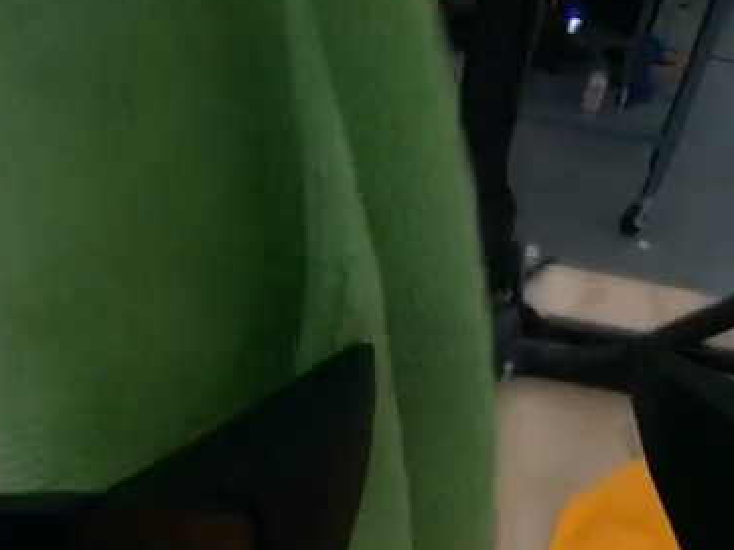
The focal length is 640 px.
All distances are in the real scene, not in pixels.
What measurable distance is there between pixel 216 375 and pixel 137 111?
46 millimetres

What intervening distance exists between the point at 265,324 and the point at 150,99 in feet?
0.134

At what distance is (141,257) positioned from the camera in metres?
0.111

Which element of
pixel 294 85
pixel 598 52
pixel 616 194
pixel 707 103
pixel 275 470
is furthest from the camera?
pixel 707 103

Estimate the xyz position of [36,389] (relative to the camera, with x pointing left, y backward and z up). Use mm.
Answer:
(54, -114, -19)

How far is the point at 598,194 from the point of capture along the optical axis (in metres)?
2.500

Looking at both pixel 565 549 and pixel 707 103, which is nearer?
pixel 565 549

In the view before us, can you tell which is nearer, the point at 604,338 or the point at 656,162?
the point at 604,338

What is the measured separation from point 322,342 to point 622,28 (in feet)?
10.711

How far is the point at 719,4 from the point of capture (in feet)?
6.052

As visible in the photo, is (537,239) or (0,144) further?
(537,239)

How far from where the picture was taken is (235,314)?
11.5cm

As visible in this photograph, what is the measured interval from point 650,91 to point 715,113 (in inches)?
20.55

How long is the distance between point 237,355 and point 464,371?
0.040 meters

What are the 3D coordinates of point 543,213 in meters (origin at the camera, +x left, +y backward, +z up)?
(-0.668, -2.352, 0.231)

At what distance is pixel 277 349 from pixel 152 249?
0.087ft

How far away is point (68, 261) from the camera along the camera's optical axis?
0.360 ft

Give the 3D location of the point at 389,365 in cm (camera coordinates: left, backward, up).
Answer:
(-0.4, -11.2, -1.6)

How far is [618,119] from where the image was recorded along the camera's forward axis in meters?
2.305

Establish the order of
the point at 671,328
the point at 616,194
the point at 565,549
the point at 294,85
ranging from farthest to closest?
the point at 616,194
the point at 671,328
the point at 565,549
the point at 294,85

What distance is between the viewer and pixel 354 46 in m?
0.101

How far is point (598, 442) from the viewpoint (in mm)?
529

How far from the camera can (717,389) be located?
0.080 meters
